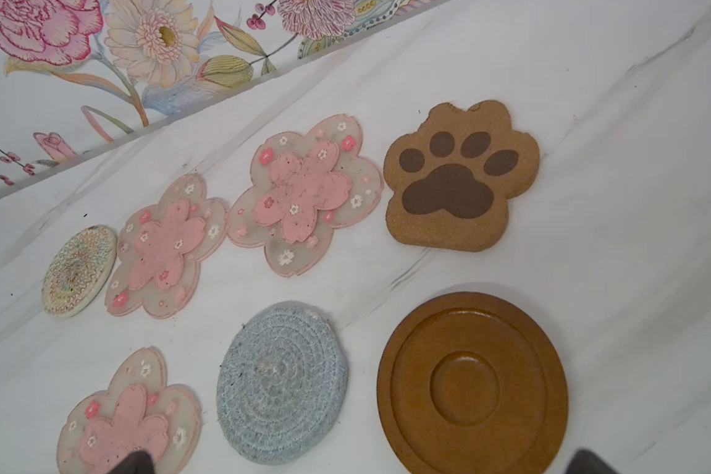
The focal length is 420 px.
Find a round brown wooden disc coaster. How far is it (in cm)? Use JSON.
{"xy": [472, 374], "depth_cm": 24.7}
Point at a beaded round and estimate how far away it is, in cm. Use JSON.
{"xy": [282, 372], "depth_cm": 30.2}
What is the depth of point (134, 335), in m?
0.39
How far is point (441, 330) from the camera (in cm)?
26.4
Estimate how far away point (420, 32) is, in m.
0.40
